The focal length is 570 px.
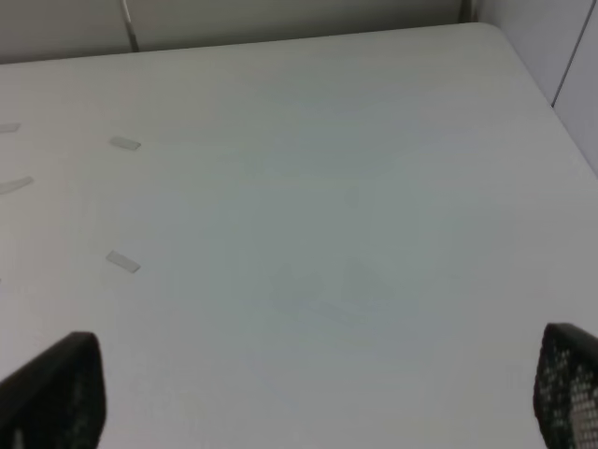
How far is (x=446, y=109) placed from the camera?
59.3 centimetres

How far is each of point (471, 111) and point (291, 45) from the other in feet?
0.750

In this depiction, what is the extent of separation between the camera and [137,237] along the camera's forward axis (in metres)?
0.481

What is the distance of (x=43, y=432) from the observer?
10.4cm

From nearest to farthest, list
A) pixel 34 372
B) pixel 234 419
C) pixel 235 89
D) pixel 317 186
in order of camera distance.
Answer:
pixel 34 372 < pixel 234 419 < pixel 317 186 < pixel 235 89

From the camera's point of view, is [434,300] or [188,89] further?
[188,89]

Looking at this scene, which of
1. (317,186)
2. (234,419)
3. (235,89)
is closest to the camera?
(234,419)

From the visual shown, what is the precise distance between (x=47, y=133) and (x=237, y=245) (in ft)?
0.827

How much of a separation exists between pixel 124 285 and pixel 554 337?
38.0 centimetres

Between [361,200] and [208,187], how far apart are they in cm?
13.9

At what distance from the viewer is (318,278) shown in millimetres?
448

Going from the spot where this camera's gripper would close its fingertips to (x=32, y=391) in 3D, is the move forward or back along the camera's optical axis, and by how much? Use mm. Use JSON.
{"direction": "back", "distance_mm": 21}

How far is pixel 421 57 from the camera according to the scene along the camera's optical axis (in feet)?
2.160

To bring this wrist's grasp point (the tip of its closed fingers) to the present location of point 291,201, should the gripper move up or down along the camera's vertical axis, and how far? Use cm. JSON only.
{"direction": "up", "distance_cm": 5.1}

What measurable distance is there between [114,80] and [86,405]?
583 millimetres

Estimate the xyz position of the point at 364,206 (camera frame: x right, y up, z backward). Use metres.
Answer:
(0.056, 0.017, -0.501)

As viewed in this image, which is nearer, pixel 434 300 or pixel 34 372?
pixel 34 372

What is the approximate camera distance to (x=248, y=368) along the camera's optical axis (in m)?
0.398

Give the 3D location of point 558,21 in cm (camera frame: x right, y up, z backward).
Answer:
(25.5, 20.2, -57.0)

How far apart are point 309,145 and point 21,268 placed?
10.92 inches

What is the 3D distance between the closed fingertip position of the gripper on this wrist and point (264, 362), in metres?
0.290

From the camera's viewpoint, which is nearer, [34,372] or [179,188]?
[34,372]

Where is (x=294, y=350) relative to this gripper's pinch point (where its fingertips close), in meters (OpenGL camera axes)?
(-0.007, -0.059, -0.287)

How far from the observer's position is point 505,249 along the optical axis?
465 millimetres

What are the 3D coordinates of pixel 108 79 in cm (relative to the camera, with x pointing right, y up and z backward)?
(-21.4, 16.1, -63.9)

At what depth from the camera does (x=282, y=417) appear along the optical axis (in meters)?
0.374

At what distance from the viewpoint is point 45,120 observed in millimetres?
591
